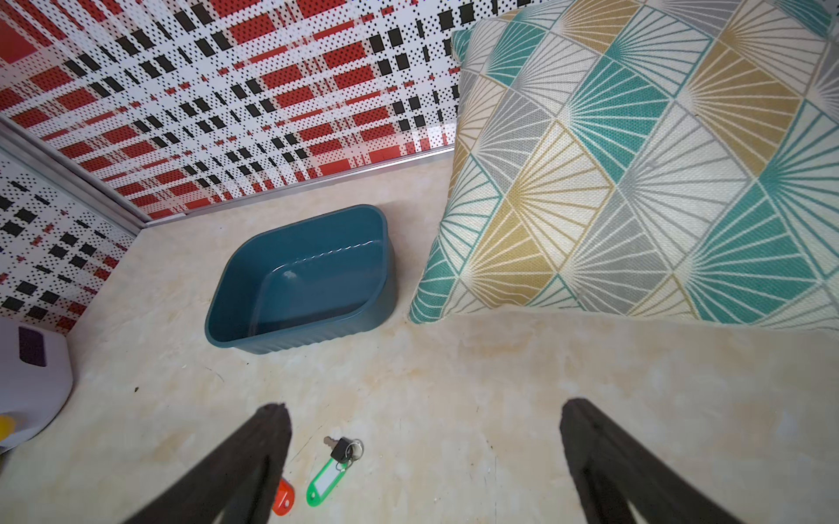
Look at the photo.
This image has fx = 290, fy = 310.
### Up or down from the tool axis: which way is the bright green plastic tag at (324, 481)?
down

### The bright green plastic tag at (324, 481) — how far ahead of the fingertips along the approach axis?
106 mm

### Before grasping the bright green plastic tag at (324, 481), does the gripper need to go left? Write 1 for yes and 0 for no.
1

